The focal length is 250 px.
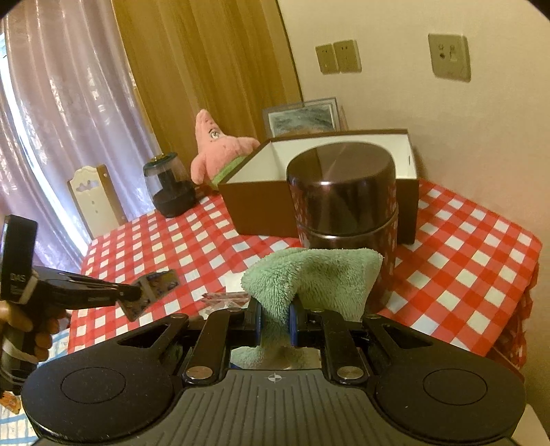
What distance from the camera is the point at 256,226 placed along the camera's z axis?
1.590 ft

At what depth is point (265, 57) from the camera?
67.8 centimetres

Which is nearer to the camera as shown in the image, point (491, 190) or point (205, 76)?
point (491, 190)

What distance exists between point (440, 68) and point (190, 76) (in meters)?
0.64

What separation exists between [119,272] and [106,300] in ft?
1.20

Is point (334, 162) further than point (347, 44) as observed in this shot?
No

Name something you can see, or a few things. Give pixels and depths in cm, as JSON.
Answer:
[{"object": "dark canister", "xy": [341, 198], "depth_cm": 20.5}, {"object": "dark jar", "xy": [168, 188], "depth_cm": 63.4}, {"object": "green fleece cloth", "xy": [319, 278], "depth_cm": 12.7}]

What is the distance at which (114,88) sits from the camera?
1.08m

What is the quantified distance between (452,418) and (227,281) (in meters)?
0.41

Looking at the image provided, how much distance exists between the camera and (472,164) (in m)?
0.38

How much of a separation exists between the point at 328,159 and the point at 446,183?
40.2cm

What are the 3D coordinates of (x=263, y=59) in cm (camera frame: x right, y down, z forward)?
(-3.3, -56.8, 67.9)

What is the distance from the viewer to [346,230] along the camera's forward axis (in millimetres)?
222

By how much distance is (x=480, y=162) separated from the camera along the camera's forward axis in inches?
14.18

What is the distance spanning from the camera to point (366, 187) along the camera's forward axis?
0.651 feet

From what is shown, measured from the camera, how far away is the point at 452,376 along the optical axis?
4.7 centimetres

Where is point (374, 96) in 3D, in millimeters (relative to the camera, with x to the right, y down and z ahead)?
(249, -350, 534)
